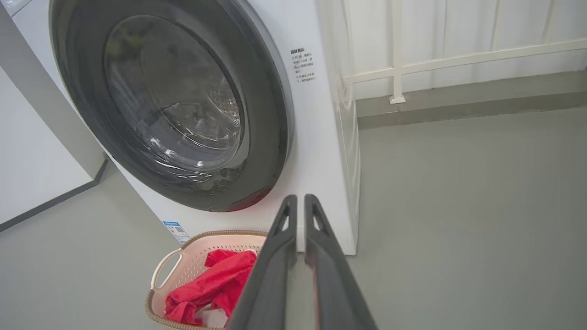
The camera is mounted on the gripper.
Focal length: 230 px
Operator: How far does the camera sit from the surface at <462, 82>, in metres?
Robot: 1.023
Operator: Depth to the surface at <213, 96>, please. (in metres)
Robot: 0.404
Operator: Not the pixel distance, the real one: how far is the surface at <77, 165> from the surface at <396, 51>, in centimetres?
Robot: 167.6
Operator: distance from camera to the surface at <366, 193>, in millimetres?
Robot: 695
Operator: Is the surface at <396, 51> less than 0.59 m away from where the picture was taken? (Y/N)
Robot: N
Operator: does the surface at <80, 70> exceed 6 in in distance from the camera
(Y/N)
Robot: Y
